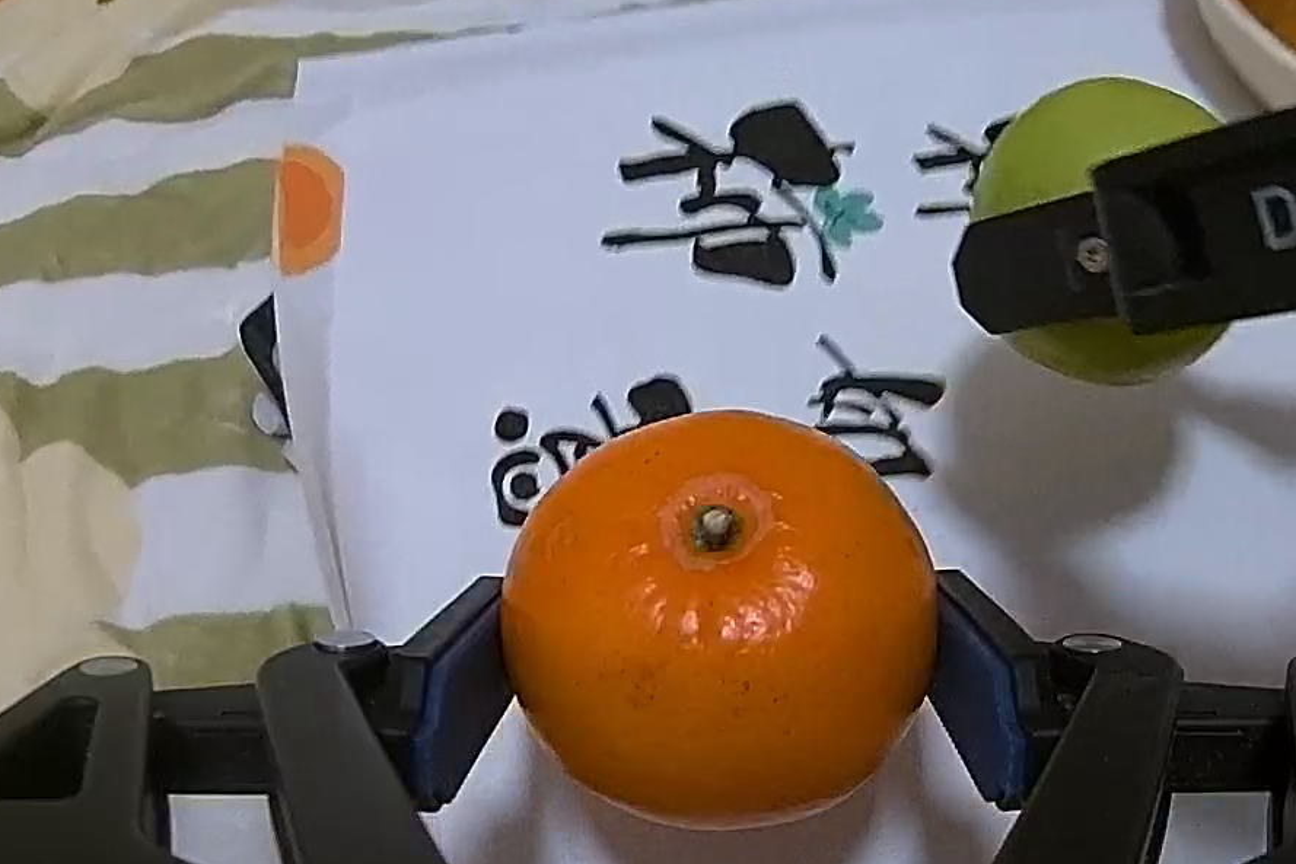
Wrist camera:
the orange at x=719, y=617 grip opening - 5 cm
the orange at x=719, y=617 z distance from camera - 12 cm
